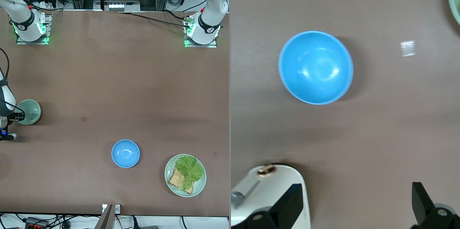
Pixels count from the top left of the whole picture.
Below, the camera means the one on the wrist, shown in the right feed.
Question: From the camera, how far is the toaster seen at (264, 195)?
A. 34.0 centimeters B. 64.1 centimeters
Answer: A

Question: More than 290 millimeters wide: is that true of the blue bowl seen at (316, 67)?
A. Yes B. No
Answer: B

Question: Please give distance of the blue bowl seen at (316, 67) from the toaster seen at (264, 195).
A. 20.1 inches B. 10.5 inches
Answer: B

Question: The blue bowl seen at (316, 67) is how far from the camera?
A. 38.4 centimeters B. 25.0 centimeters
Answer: A

